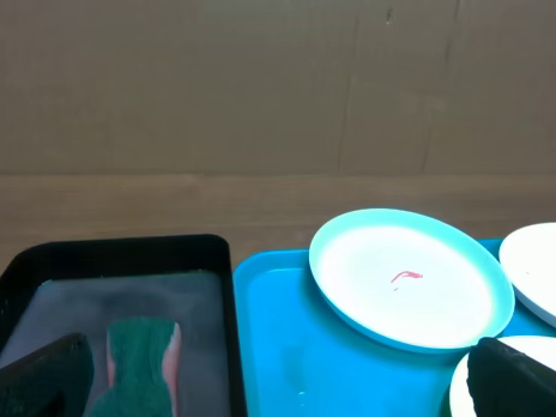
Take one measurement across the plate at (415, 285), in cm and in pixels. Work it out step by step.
Actual span ≈ 18.2 cm
Edge pixels: (311, 242), (508, 320)
Span in pixels = sqrt((508 - 311)^2 + (320 - 242)^2) = 212 px
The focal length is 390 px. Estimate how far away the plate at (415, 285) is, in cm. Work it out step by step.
Distance from the camera = focal length * actual span / span in pixels = 390 * 18.2 / 212 = 33.5 cm
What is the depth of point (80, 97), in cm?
54.6
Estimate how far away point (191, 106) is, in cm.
56.6
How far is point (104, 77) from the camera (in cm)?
53.6
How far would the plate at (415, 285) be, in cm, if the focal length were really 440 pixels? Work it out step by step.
Distance from the camera = focal length * actual span / span in pixels = 440 * 18.2 / 212 = 37.8 cm
